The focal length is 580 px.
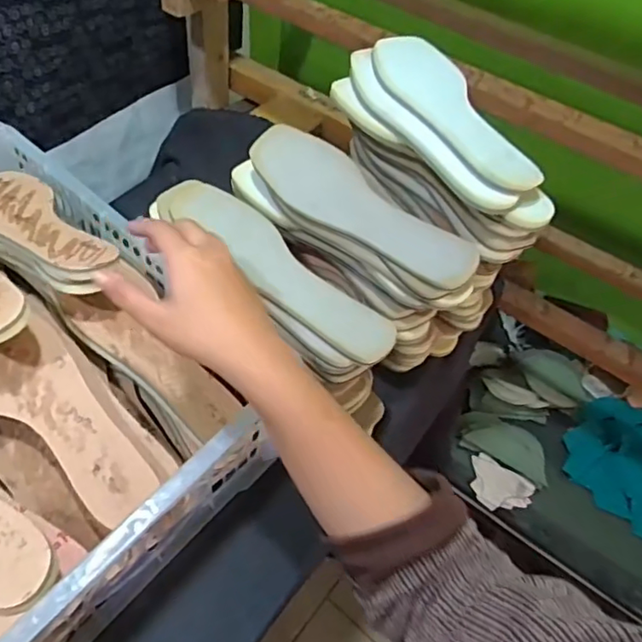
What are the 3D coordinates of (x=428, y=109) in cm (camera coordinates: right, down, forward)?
(9.8, -19.6, 53.4)

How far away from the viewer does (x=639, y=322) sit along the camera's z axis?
1.099 m

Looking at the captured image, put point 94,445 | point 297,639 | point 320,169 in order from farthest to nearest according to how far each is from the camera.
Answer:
point 297,639
point 320,169
point 94,445

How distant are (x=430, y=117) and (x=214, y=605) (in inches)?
18.33

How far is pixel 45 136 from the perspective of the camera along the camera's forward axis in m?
0.816

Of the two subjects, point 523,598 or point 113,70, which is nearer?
point 523,598

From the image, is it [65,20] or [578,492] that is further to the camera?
[578,492]

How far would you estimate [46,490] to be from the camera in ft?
1.436

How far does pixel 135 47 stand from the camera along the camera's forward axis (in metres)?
0.876

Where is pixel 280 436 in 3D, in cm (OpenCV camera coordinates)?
(-2.7, 7.3, 37.2)

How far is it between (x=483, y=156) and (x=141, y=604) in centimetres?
47.8

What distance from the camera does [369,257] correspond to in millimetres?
518

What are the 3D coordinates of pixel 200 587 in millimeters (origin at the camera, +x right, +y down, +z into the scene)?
(-105, 226, 501)

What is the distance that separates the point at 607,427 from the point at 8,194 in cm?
88.2

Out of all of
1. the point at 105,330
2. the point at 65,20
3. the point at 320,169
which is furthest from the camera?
the point at 65,20

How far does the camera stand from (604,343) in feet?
2.392

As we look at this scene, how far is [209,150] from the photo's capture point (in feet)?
2.570

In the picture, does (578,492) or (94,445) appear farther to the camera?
(578,492)

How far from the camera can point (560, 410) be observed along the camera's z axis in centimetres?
93.6

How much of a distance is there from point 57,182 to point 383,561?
0.454 m

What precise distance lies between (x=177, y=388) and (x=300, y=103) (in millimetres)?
600

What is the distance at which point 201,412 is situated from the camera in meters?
0.481

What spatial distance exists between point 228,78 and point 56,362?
701 mm
